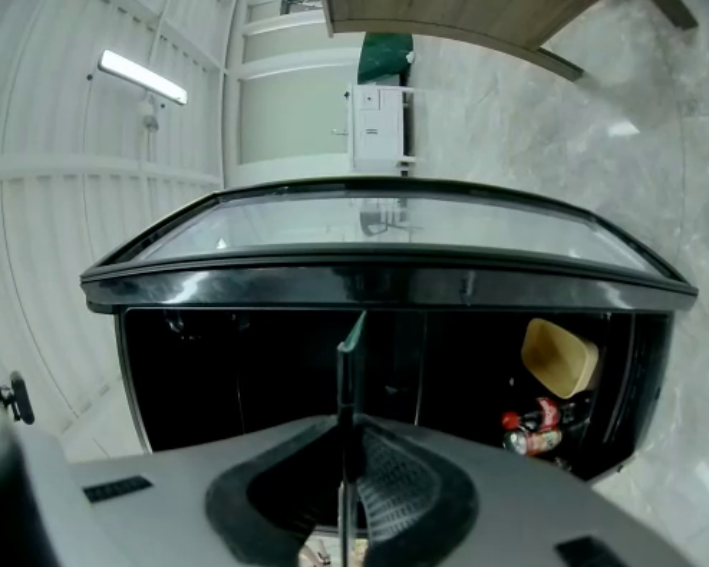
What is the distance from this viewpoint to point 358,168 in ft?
8.904

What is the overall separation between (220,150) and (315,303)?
3.737 metres

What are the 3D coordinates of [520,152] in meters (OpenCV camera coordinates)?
(0.696, -0.570, 0.735)

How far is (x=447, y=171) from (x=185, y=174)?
9.476 feet

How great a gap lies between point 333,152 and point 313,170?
1.186ft

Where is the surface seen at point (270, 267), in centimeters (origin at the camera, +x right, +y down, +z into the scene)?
(-6.1, -1.2, 15.4)

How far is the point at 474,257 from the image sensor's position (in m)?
0.147

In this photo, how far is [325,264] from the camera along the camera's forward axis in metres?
0.152

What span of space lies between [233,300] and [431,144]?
233.7cm

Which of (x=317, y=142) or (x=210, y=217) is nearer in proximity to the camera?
(x=210, y=217)

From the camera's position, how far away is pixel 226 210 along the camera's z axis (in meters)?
0.361

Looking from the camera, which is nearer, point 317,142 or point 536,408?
point 536,408

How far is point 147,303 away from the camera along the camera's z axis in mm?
172

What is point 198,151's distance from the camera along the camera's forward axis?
2376mm

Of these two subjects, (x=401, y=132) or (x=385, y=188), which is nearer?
(x=385, y=188)

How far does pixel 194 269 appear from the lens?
15.6cm

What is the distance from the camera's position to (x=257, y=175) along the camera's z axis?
9.496ft
